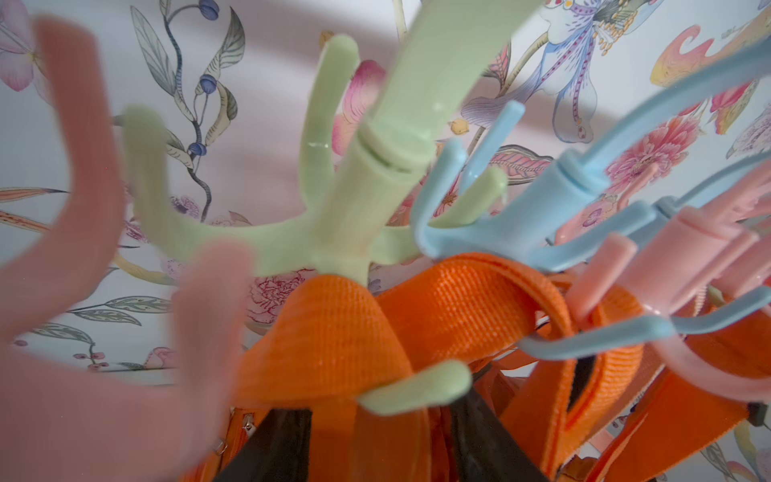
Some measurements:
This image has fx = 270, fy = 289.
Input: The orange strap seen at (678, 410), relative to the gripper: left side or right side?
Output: right
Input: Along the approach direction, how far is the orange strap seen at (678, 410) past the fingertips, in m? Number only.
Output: 0.045
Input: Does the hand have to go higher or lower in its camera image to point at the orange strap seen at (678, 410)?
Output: down
